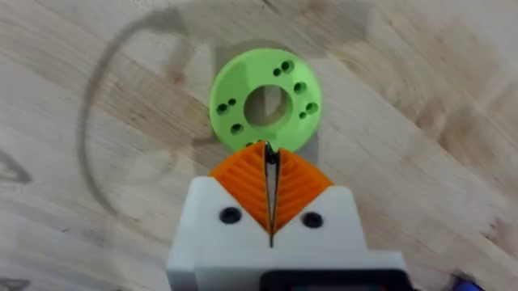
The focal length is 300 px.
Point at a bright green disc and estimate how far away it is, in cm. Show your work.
Position in the image: (265, 67)
Opposite edges: (210, 99), (320, 99)
Apparent size = 320 − 210 = 110 px
Real size ≈ 8.4 cm
Distance from the camera = focal length × real size / apparent size = 300 × 8.4 / 110 = 22.9 cm
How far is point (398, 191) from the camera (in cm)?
30.0
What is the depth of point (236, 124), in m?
0.230
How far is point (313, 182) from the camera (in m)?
0.172
